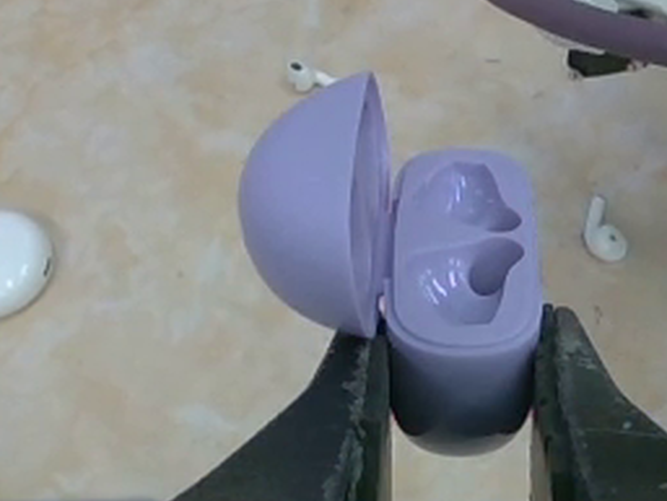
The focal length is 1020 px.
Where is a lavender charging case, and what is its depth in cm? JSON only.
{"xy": [434, 253], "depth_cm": 13.4}
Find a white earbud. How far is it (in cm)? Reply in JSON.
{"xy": [606, 242], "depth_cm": 43.5}
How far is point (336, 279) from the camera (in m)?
0.120
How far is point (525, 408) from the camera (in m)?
0.129
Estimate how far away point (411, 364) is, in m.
0.124
